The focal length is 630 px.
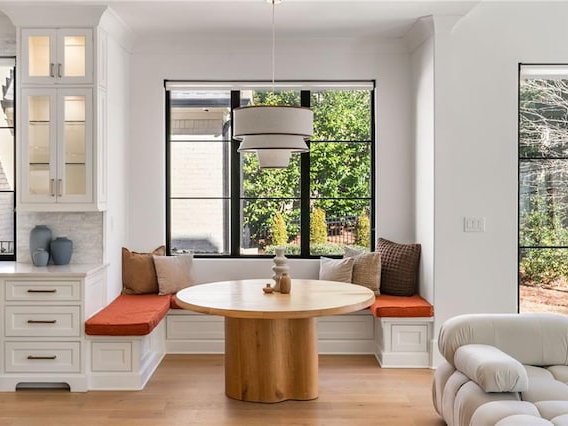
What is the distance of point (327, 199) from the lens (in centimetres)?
582

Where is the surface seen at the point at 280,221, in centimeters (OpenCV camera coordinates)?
(-3, 8, 583)

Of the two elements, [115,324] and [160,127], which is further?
[160,127]

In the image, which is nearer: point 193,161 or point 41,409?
point 41,409

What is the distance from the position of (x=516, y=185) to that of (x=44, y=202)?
363 cm

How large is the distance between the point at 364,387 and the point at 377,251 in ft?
4.57

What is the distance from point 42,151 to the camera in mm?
4657

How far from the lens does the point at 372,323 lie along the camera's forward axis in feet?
17.7

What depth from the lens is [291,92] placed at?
5.79 metres

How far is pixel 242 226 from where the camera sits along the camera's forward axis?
5813 millimetres

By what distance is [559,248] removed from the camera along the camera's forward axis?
17.6 feet

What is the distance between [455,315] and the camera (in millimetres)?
4988

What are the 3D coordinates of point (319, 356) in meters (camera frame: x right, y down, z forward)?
(0.30, 1.19, 5.29)

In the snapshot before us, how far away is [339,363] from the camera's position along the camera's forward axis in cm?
508

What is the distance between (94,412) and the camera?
3.92m

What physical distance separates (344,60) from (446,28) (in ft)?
3.33

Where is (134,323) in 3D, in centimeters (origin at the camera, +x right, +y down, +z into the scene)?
(-103, 76, 433)

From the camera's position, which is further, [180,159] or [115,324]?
[180,159]

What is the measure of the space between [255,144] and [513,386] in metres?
1.86

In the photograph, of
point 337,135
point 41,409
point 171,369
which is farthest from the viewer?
point 337,135

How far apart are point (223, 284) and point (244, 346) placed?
0.67 meters

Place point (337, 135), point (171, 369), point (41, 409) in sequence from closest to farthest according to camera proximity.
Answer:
point (41, 409)
point (171, 369)
point (337, 135)

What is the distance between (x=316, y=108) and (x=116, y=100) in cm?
179
